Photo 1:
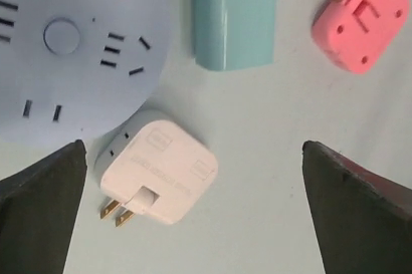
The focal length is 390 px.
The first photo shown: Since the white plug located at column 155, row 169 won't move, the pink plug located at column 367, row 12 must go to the left in the image to meet it.
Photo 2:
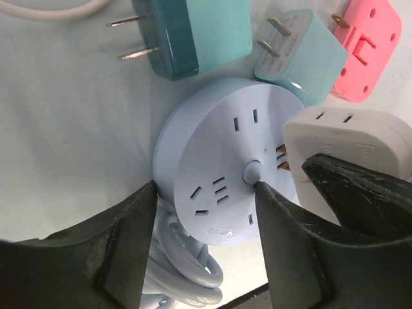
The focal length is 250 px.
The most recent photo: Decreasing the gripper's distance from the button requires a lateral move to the right.
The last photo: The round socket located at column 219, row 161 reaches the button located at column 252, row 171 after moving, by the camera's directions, 1.9 cm to the right, 0.6 cm down and 1.3 cm forward.
